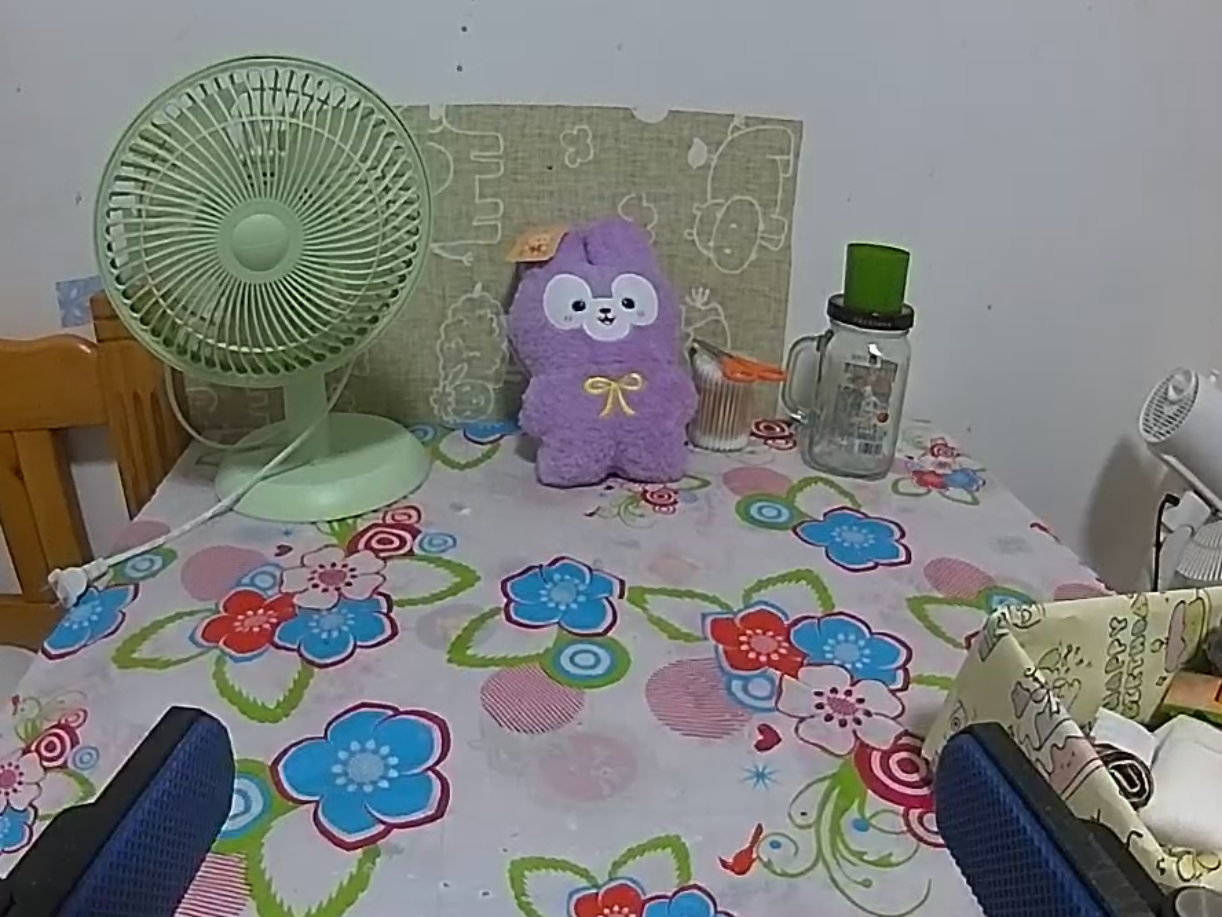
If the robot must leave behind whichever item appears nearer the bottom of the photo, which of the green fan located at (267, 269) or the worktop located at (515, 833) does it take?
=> The green fan.
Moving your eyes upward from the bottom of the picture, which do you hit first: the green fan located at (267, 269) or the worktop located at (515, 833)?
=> The worktop.
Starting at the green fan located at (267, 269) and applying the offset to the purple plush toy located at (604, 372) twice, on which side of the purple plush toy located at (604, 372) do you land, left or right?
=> Right.
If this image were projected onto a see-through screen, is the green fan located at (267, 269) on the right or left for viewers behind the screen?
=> Right.
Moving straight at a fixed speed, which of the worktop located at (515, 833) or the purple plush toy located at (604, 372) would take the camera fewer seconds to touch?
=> The worktop.
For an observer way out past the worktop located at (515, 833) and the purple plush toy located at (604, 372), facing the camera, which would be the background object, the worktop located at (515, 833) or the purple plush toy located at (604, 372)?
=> The worktop.
